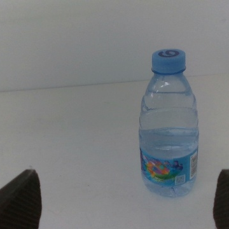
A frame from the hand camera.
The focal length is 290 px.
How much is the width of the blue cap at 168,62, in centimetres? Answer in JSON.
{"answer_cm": 2.9}
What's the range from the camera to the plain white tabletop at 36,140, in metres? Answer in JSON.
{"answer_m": 0.465}
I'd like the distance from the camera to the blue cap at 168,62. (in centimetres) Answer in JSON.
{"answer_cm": 25.1}
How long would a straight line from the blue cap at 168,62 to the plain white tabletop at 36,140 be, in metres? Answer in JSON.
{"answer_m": 0.287}
